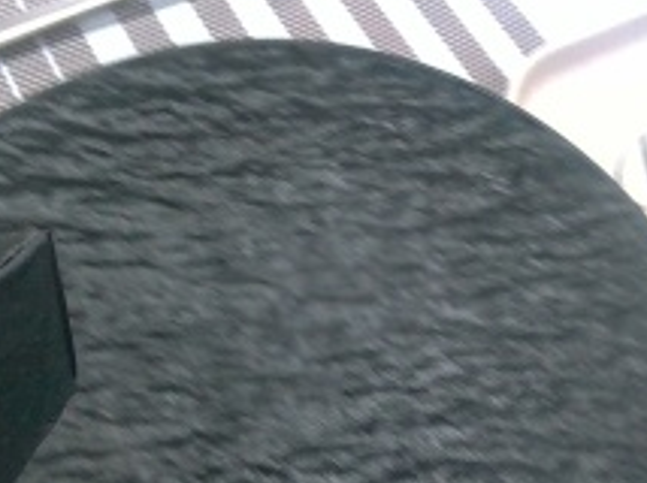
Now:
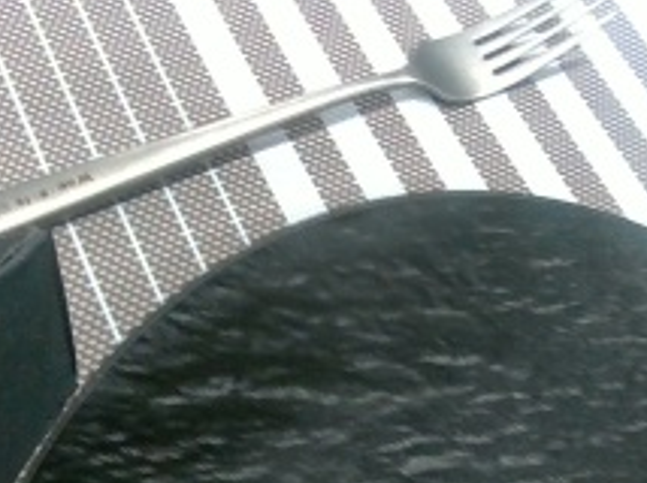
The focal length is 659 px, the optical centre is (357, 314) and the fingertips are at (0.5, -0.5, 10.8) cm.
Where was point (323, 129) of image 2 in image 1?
[151, 14]
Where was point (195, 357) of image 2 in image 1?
[3, 175]
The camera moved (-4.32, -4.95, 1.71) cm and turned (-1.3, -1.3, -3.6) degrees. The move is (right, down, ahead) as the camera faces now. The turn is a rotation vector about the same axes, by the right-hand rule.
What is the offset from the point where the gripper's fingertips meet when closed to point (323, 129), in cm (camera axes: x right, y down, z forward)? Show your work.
In image 1: (151, 14)
Lens distortion: small
Corrected for the turn = (151, 14) rotated by (1.3, 1.3, 3.6) degrees = (185, -14)
Parallax in y = -14 - 129 = -143 px
Pixels from centre = -14 - 314 = -328 px
Depth = (focal length * move down - pixels from centre * move ahead) / parallax = (659 * (-4.95) - (-328) * 1.71) / (-143) = (-3262.05 - (-560.88)) / (-143) = -2701.17 / (-143) = 18.9 cm
Right of the camera = (x - centre x) * depth / focal length = (323 - 357) * 18.9 / 659 = -1.0 cm
Down from the camera = (y - centre y) * depth / focal length = (129 - 314) * 18.9 / 659 = -5.3 cm
From the fingertips = (right, down, depth) - fingertips = (-1.0, -5.3, 18.9) - (0.5, -0.5, 10.8) = (-1.5, -4.8, 8.1) cm
Between the fingers? no
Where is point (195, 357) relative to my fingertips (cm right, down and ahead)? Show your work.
In image 1: (3, 175)
Lens distortion: small
Corrected for the turn = (3, 175) rotated by (1.3, 1.3, 3.6) degrees = (30, 140)
Parallax in y = 140 - 357 = -217 px
Pixels from centre = 140 - 314 = -174 px
Depth = (focal length * move down - pixels from centre * move ahead) / parallax = (659 * (-4.95) - (-174) * 1.71) / (-217) = (-3262.05 - (-297.54)) / (-217) = -2964.51 / (-217) = 13.7 cm
Right of the camera = (x - centre x) * depth / focal length = (195 - 357) * 13.7 / 659 = -3.4 cm
Down from the camera = (y - centre y) * depth / focal length = (357 - 314) * 13.7 / 659 = 0.9 cm
From the fingertips = (right, down, depth) - fingertips = (-3.4, 0.9, 13.7) - (0.5, -0.5, 10.8) = (-3.9, 1.4, 2.9) cm
Between the fingers? no
